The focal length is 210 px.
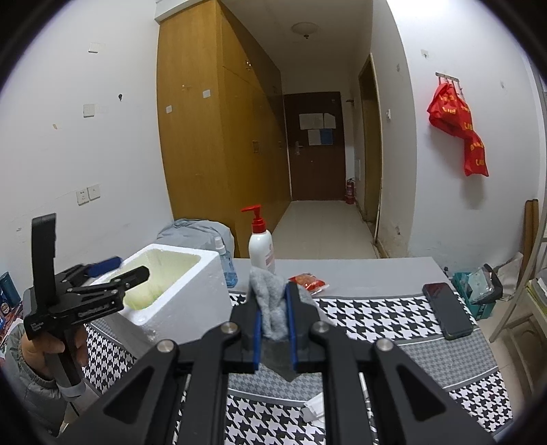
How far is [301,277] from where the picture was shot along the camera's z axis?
0.470 metres

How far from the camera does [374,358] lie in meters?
0.060

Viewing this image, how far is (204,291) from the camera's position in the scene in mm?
281

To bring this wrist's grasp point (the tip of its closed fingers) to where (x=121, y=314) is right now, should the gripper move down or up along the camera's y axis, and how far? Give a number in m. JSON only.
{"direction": "down", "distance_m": 0.060}

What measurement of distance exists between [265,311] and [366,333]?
0.315 metres

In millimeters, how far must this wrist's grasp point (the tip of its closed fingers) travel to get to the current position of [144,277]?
170

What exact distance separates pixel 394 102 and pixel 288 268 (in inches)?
59.99

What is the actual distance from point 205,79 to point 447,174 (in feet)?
5.803

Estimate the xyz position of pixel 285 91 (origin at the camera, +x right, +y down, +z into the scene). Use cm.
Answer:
(21.4, -257.8, 318.5)

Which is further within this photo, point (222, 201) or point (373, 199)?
point (373, 199)

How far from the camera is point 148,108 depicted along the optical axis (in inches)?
47.92

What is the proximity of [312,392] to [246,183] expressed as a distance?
1729 millimetres

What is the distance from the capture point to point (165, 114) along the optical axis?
4.338 ft

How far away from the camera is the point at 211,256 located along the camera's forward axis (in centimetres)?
31.0

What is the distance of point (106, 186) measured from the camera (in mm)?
982

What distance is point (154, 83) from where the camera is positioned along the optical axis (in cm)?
118.6

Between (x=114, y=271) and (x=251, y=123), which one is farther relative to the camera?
(x=251, y=123)

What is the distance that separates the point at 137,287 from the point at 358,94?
314.5cm

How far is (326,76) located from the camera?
9.500 feet

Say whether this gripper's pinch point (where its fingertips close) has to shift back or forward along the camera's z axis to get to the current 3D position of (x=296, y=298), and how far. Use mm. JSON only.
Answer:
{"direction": "back", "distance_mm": 29}

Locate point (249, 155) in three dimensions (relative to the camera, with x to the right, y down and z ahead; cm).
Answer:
(-22.8, -72.3, 185.1)

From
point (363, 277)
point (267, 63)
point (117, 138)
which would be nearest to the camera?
point (363, 277)

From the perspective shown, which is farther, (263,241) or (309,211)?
(309,211)

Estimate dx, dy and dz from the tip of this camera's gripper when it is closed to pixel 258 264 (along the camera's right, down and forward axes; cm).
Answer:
(-3.2, 2.6, 28.3)

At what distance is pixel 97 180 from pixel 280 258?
5.680 ft

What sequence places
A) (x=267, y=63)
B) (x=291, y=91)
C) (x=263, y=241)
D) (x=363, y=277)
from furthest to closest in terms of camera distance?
(x=291, y=91)
(x=267, y=63)
(x=363, y=277)
(x=263, y=241)

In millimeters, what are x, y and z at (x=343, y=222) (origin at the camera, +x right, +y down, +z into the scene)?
(964, -143, 2801)
